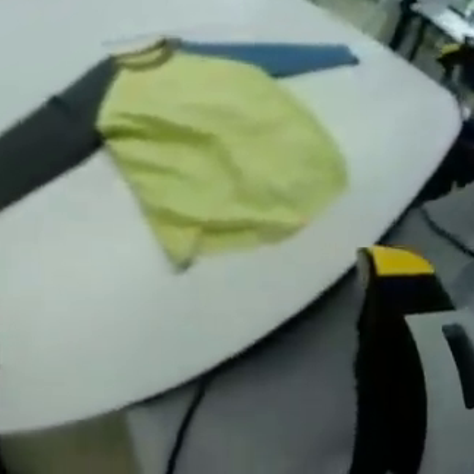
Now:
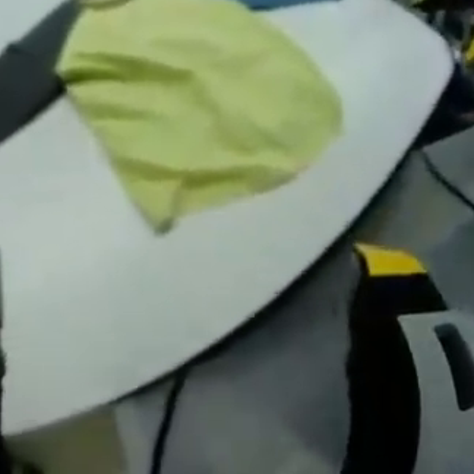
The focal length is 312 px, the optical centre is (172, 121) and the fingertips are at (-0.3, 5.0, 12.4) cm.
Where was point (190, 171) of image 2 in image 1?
[209, 221]
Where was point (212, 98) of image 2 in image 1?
[233, 160]
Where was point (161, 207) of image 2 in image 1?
[182, 249]
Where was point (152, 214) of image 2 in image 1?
[174, 254]
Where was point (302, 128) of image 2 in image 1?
[309, 187]
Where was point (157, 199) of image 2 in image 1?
[179, 242]
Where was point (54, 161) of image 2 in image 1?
[92, 205]
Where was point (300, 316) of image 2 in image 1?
[306, 344]
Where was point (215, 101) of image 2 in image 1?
[235, 162]
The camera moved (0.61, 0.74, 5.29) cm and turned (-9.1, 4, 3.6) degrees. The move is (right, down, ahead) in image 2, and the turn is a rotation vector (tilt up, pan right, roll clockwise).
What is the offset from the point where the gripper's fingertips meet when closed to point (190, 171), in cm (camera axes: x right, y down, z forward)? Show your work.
Same point in image 1: (209, 221)
Lens distortion: small
Without the rotation = (209, 221) rotated by (9.1, -4, -3.6) degrees = (191, 166)
Parallax in y = 166 - 171 = -5 px, too small to triangulate
Depth ≈ 28.2 cm
Right of the camera = (x - centre x) × depth / focal length = (190 - 172) × 28.2 / 312 = 1.6 cm
Down from the camera = (y - centre y) × depth / focal length = (171 - 121) × 28.2 / 312 = 4.5 cm
Offset = (right, down, depth) - fingertips = (1.6, 4.5, 28.2) - (-0.3, 5.0, 12.4) = (1.9, -0.5, 15.8) cm
Would closing now pinch that exact spot? no
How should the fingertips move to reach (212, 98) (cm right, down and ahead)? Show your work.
Same point in image 1: (233, 160)
Lens distortion: small
Without the rotation = (233, 160) rotated by (9.1, -4, -3.6) degrees = (211, 107)
Parallax in y = 107 - 98 = 9 px, too small to triangulate
Depth ≈ 34.4 cm
Right of the camera = (x - centre x) × depth / focal length = (212 - 172) × 34.4 / 312 = 4.4 cm
Down from the camera = (y - centre y) × depth / focal length = (98 - 121) × 34.4 / 312 = -2.5 cm
Offset = (right, down, depth) - fingertips = (4.4, -2.5, 34.4) - (-0.3, 5.0, 12.4) = (4.7, -7.5, 22.0) cm
Would closing now pinch that exact spot? no
